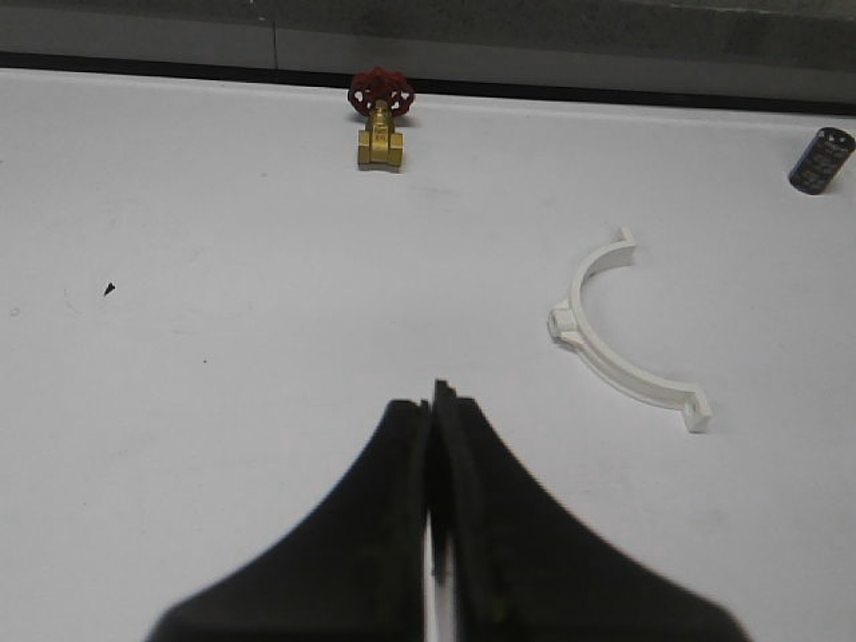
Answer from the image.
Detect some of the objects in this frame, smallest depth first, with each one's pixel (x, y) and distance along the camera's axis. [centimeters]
white curved plastic part: [569, 324], 40.7 cm
brass valve: [379, 142], 49.5 cm
black cylinder: [829, 149], 50.2 cm

